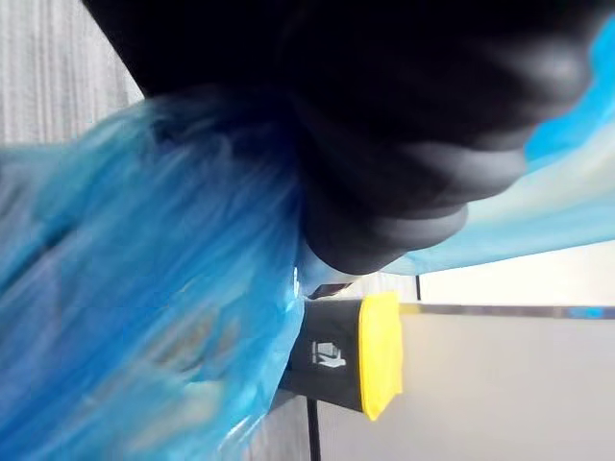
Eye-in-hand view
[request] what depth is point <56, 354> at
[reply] Approximately 7.4 centimeters.
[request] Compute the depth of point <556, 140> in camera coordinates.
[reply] Approximately 6.3 centimeters.
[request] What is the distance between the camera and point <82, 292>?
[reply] Approximately 7.6 centimeters.
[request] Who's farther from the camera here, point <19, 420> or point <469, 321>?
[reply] Point <469, 321>.
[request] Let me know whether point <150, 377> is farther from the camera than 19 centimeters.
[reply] No.
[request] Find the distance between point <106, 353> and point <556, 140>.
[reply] Approximately 12.0 centimeters.
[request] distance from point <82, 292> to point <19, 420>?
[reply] Approximately 3.2 centimeters.
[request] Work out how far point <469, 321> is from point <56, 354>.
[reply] Approximately 110.7 centimeters.
